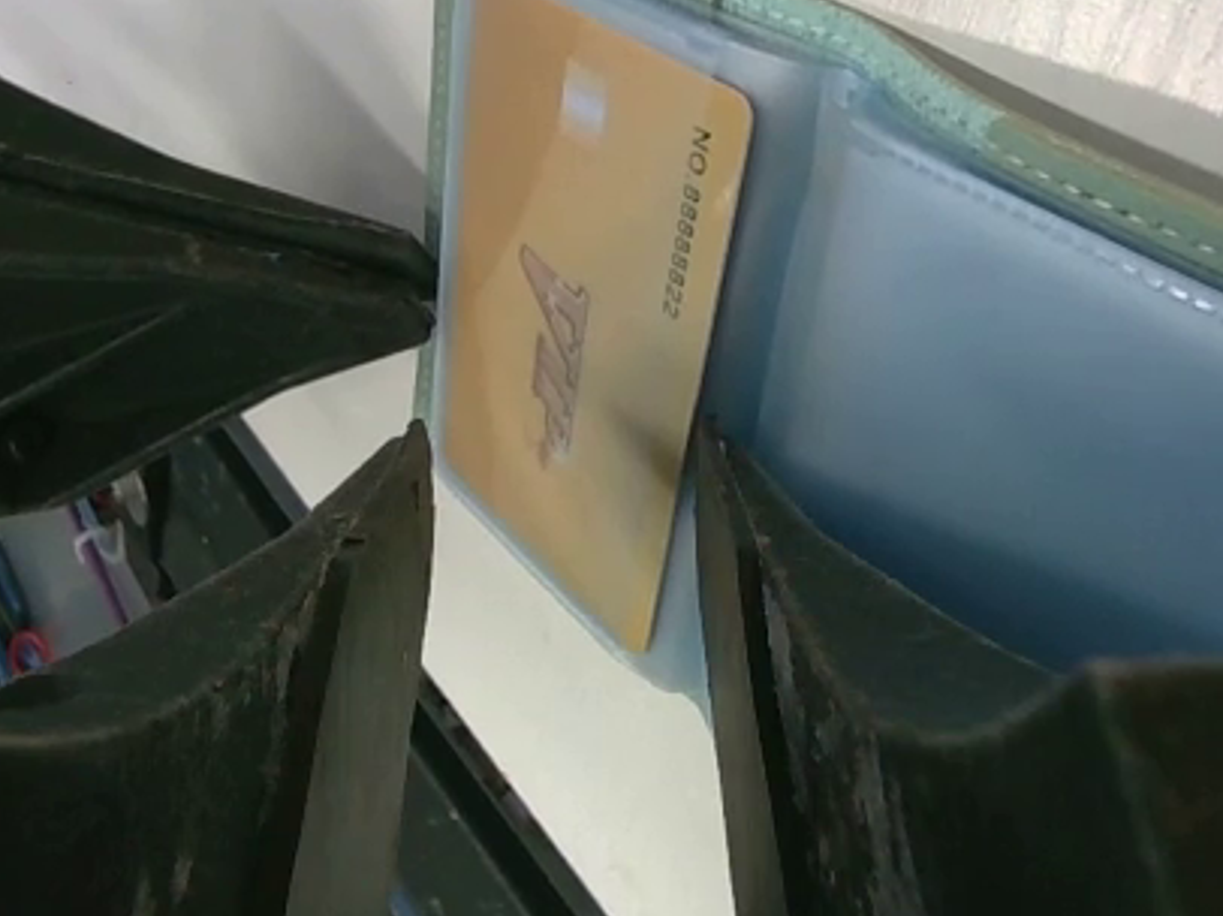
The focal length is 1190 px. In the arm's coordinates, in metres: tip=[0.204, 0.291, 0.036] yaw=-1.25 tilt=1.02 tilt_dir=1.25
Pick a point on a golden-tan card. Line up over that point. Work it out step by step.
Golden-tan card: at (597, 173)
Going straight down, the gripper lands at: (638, 437)
Gap right in the picture ≈ -0.007 m
Gap up in the picture ≈ 0.034 m
Picture right, in the arm's axes = (cos(yaw), sin(yaw)) = (cos(-1.25), sin(-1.25)) = (0.315, -0.949)
Picture up, in the arm's axes = (-sin(yaw), cos(yaw)) = (0.949, 0.315)
Move = gap right × picture right + gap up × picture up = -0.007 × (0.315, -0.949) + 0.034 × (0.949, 0.315) = (0.030, 0.017) m
Goal = tip + move = (0.204, 0.291) + (0.030, 0.017) = (0.234, 0.308) m
Distance to move = √(0.030² + 0.017²) = 0.034 m
Lined up before moving (within 0.02 m)? 0.034 ≥ 0.02, so no
